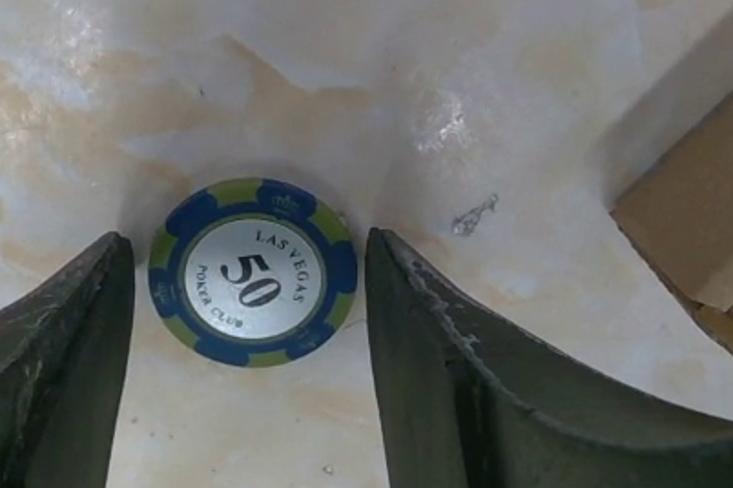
(1) How much jaw opening does the poker chip require (cm)?
Solution: 3.9
(2) Give me the range from the camera to the poker chip. [cm]
Solution: 14.5
